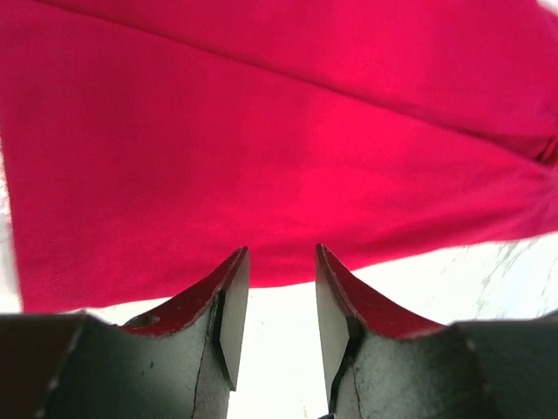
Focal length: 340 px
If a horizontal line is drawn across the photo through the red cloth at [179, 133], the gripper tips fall below it.
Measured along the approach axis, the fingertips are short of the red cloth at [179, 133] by 5.1 centimetres.
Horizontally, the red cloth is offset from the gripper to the left.
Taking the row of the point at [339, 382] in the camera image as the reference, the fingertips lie above it.
